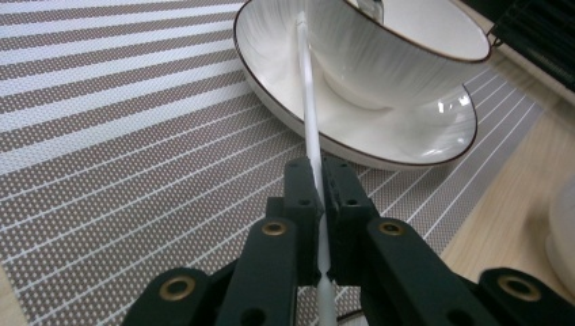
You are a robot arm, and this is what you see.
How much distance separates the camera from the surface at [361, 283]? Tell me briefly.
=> About 3.1 inches.
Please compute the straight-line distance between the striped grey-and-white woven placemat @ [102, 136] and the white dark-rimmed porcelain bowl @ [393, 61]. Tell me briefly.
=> ~6.0 inches
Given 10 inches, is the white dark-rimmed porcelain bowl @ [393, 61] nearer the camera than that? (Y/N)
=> Y
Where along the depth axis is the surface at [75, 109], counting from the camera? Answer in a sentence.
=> I'd estimate 5.9 inches.
